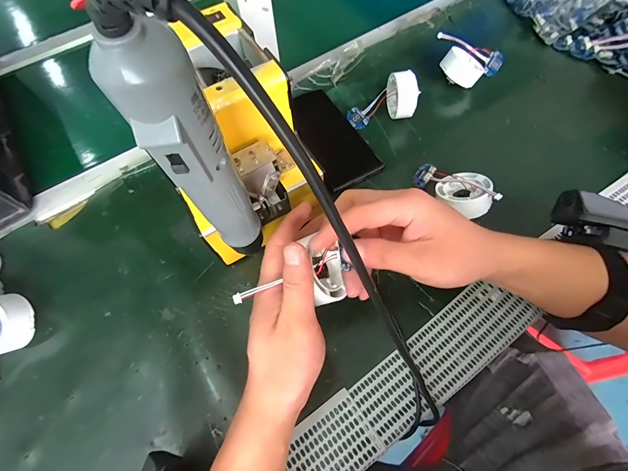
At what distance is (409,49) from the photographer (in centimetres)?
45.0

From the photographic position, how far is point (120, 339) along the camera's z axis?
30.7cm

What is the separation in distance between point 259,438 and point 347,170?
0.282 meters

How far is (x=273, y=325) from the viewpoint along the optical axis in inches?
8.00

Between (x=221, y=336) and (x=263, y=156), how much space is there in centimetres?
17.2

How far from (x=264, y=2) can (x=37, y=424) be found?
0.467 meters

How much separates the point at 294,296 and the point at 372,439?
15.1cm

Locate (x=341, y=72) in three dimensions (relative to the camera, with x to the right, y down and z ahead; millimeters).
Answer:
(39, -230, 437)

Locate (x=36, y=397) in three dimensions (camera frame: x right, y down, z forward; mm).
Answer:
(-263, 153, 293)

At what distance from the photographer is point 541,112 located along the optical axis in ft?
1.335

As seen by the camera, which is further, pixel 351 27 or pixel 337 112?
pixel 351 27

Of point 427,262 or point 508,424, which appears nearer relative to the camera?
point 427,262

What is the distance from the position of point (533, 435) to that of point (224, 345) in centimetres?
39.8

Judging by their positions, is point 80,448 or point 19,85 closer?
point 80,448

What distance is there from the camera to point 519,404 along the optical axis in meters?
0.412

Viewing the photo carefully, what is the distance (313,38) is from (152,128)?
1.082 metres

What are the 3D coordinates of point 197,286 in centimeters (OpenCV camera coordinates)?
(-12.1, 5.3, 32.2)

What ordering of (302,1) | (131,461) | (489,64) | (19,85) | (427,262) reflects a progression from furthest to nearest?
(302,1) → (19,85) → (489,64) → (131,461) → (427,262)

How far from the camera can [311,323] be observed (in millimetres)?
204

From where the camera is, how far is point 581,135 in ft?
1.294

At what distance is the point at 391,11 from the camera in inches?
27.12

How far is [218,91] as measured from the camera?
242mm

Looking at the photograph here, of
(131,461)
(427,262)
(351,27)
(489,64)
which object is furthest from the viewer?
(351,27)
